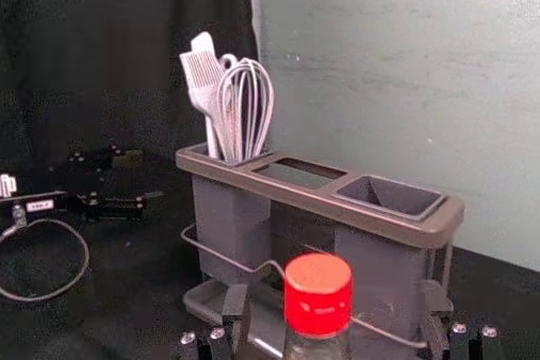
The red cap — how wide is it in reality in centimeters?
2.8

